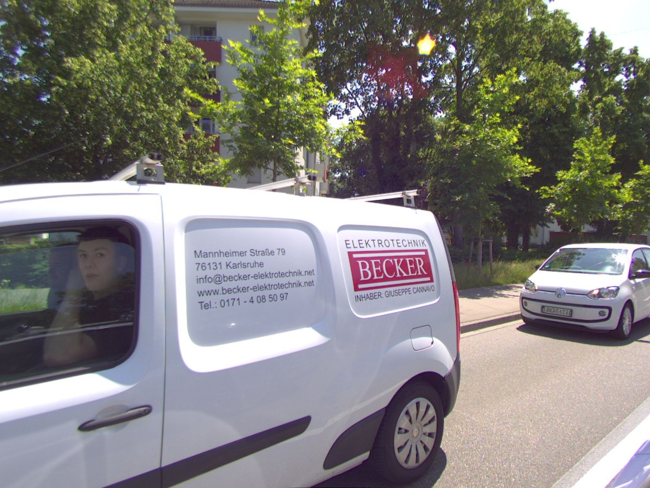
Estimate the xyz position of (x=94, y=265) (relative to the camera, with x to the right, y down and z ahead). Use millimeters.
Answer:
(-1002, 88, 1786)

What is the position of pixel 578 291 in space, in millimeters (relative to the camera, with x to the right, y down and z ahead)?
(4052, 723, 6332)

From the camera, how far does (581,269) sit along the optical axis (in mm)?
6811

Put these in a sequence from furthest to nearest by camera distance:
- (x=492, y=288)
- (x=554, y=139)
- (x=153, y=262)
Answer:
(x=554, y=139) → (x=492, y=288) → (x=153, y=262)

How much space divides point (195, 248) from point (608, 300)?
21.5 feet

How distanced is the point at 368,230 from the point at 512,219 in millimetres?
28858

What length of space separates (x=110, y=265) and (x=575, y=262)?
8.96 metres

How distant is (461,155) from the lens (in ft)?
43.1

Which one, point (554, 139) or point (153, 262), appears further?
point (554, 139)

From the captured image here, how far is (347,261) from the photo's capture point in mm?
2296

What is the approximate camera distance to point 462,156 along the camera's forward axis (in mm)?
13051

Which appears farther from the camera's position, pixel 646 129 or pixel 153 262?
pixel 646 129

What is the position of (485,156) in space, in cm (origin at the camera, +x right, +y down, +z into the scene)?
(511, -267, 1264)

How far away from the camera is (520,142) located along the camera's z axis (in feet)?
76.9

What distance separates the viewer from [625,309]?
6005 millimetres

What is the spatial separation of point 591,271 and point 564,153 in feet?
63.7

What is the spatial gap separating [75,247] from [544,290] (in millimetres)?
7048

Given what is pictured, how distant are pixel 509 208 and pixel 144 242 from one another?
25579 millimetres

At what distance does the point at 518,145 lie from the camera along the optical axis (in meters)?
23.2

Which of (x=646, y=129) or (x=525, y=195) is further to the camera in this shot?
(x=646, y=129)

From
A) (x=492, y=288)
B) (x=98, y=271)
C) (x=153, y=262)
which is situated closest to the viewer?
(x=153, y=262)

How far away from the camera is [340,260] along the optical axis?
229 cm

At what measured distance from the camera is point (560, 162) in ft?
75.8
